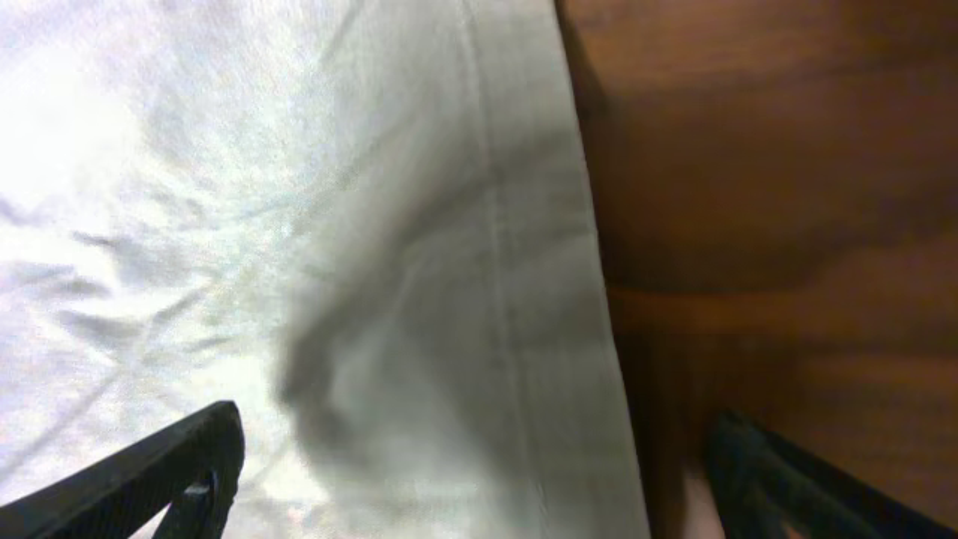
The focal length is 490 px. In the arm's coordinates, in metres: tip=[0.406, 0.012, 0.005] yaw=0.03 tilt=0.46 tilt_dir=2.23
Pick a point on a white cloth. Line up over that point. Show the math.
White cloth: at (297, 229)
Where the gripper would land: (496, 412)
Error right in the picture ≈ -0.053 m
Error up in the picture ≈ 0.043 m
Picture right, in the arm's axes = (cos(yaw), sin(yaw)) = (cos(0.03), sin(0.03)) = (1.000, 0.030)
Picture up, in the arm's axes = (-sin(yaw), cos(yaw)) = (-0.030, 1.000)
Move = error right × picture right + error up × picture up = -0.053 × (1.000, 0.030) + 0.043 × (-0.030, 1.000) = (-0.054, 0.041) m
Target = tip + move = (0.406, 0.012) + (-0.054, 0.041) = (0.352, 0.053) m
Distance to move = √((-0.054)² + 0.041²) = 0.068 m
Already lined up (within 0.02 m)? 0.068 ≥ 0.02, so no
